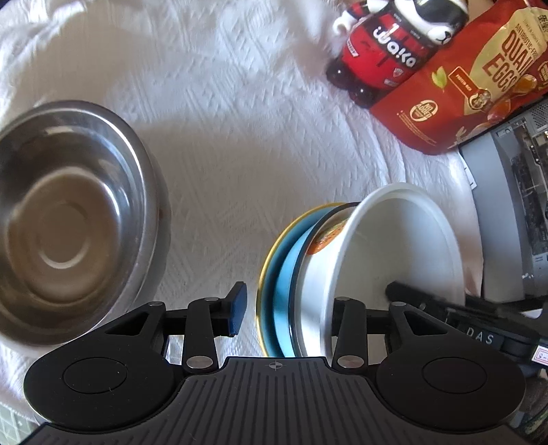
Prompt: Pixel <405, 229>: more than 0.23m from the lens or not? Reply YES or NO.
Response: NO

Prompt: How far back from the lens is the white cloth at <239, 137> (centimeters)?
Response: Approximately 23.8cm

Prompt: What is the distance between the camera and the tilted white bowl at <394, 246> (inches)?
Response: Approximately 6.8in

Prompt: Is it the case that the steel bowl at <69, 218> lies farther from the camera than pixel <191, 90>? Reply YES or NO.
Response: NO

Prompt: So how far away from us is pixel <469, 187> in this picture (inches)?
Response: Approximately 15.0in

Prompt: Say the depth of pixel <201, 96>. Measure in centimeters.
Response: Approximately 23.0cm

